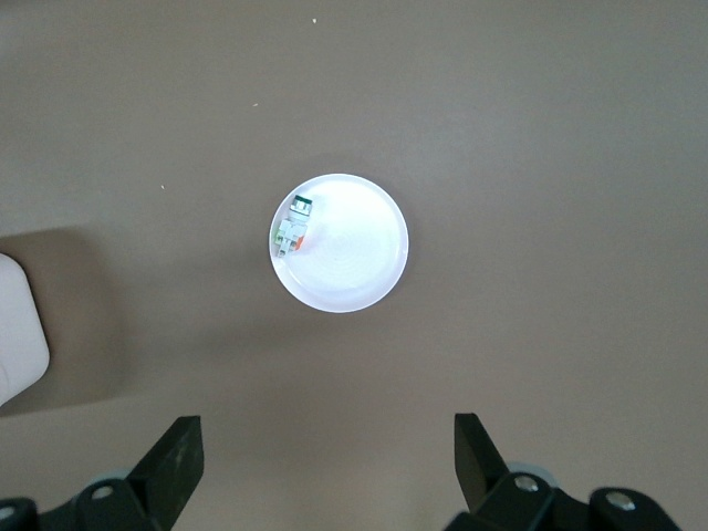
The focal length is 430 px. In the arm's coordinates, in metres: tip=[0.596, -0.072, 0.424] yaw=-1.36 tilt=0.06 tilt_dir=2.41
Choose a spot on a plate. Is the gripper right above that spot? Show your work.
Plate: pixel (350, 259)
Going straight down, the gripper lands at: (360, 264)
Error right in the image ≈ -0.014 m
Error up in the image ≈ 0.006 m
Image right, in the arm's axes = (cos(yaw), sin(yaw)) = (cos(-1.36), sin(-1.36)) = (0.209, -0.978)
Image up, in the arm's axes = (-sin(yaw), cos(yaw)) = (0.978, 0.209)
Move = error right × image right + error up × image up = -0.014 × (0.209, -0.978) + 0.006 × (0.978, 0.209) = (0.003, 0.015) m
Goal = tip + move = (0.596, -0.072) + (0.003, 0.015) = (0.599, -0.057) m
Length of the move = √(0.003² + 0.015²) = 0.015 m
Lined up (within 0.02 m)? 0.015 < 0.02, so yes
